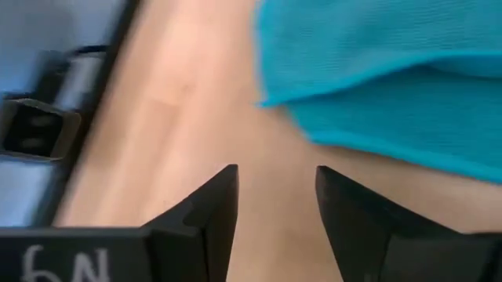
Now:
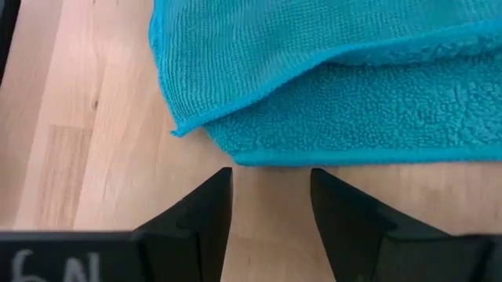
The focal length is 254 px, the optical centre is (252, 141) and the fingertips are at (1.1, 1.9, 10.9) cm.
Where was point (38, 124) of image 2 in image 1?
[143, 98]
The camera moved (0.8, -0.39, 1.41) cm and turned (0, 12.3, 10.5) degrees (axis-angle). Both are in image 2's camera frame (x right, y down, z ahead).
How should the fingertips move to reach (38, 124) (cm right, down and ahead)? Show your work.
In image 1: (143, 98)
Lens distortion: small, but the shift is too small to rely on once the turn is undone
Estimated depth ≈ 16.8 cm
Right of the camera ≈ -14.4 cm
Down from the camera ≈ -1.1 cm
From the fingertips = (right, down, depth) - fingertips = (-14.4, -1.1, 16.8) - (1.1, 1.9, 10.9) = (-15.5, -3.0, 5.9) cm
Would closing now pinch that exact spot? no
